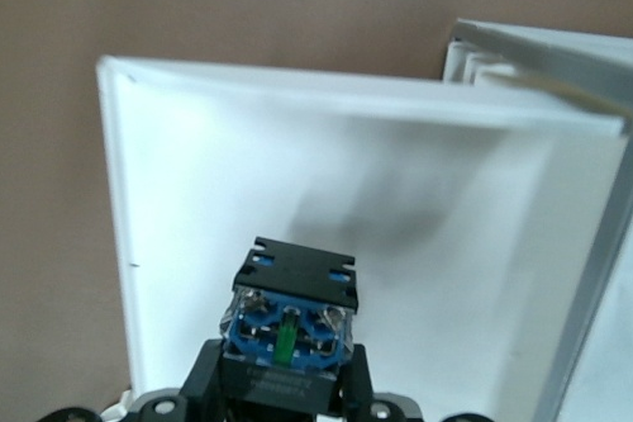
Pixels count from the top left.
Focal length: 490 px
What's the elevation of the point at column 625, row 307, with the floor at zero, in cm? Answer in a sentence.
Relative to the floor, the height of the point at column 625, row 307 is 27.8 cm.

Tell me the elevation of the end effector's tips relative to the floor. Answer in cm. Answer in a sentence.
To bring its tips level with the floor, the hand must descend 28.1 cm.

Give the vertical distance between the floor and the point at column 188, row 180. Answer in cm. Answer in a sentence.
Relative to the floor, the height of the point at column 188, row 180 is 20.9 cm.

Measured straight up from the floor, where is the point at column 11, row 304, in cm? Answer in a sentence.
The point at column 11, row 304 is 0.0 cm above the floor.

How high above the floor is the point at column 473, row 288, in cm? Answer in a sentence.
Relative to the floor, the height of the point at column 473, row 288 is 21.4 cm.

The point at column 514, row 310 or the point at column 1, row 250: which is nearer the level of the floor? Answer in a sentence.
Of the point at column 514, row 310 and the point at column 1, row 250, the point at column 1, row 250 is lower.

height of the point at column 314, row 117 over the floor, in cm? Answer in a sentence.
Relative to the floor, the height of the point at column 314, row 117 is 20.8 cm.

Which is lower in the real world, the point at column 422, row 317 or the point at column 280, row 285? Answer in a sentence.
The one that's lower is the point at column 422, row 317.

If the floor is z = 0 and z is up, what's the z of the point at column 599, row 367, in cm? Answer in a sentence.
Relative to the floor, the height of the point at column 599, row 367 is 28.0 cm.

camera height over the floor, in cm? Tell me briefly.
The camera is 40.7 cm above the floor.

